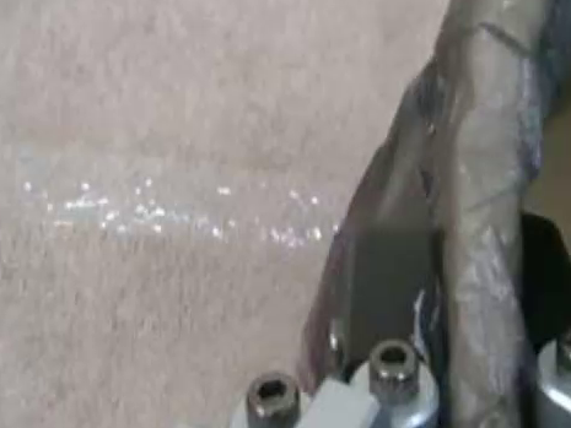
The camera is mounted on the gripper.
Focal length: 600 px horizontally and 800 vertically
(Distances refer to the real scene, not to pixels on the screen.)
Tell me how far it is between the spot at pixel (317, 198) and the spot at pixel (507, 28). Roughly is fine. They're about 12 inches apart.
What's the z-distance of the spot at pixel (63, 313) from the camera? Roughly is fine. The depth is 15 inches.
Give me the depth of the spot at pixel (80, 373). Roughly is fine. Depth: 15 inches.
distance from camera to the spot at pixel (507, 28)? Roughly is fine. Looks like 5 inches.
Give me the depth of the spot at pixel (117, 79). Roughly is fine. Around 17 inches.
